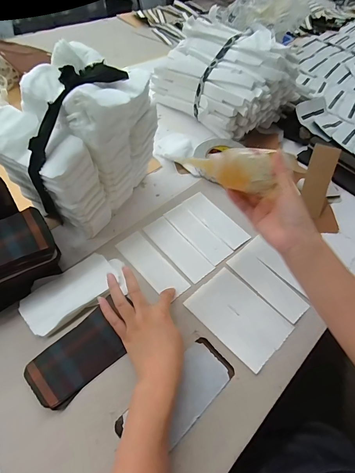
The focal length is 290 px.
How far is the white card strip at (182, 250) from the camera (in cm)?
53.3
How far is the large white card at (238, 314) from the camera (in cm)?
46.4
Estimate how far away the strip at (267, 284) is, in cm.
49.5
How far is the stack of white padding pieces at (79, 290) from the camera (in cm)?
45.5
